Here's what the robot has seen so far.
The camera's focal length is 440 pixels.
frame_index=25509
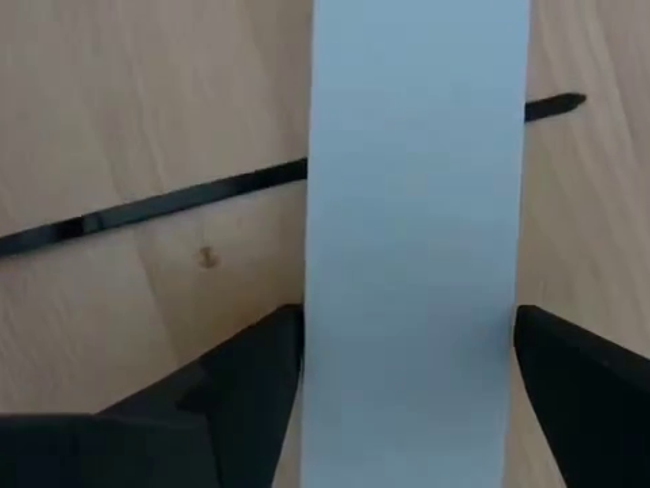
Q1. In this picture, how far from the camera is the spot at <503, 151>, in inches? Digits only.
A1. 3.9

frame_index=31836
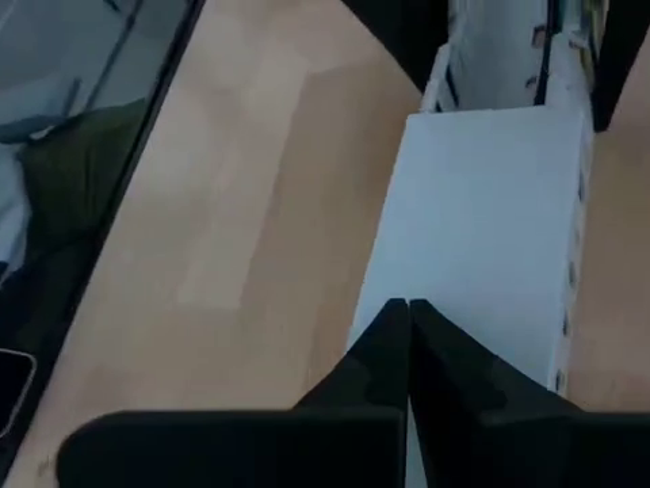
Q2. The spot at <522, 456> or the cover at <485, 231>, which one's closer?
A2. spot at <522, 456>

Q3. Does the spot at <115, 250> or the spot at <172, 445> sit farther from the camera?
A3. spot at <115, 250>

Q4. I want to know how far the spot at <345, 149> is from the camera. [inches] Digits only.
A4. 7.3

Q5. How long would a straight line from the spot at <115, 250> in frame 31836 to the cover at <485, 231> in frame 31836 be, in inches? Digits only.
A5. 7.6

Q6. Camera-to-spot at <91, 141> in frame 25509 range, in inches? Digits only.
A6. 4.7

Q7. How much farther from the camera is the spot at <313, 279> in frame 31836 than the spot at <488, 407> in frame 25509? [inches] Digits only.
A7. 2.7

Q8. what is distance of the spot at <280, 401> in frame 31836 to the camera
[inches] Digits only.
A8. 6.3

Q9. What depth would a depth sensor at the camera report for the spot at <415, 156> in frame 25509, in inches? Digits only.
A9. 3.9

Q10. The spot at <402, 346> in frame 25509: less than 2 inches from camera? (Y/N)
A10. N

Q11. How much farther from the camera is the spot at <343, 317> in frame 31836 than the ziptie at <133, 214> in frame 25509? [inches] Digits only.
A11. 1.7

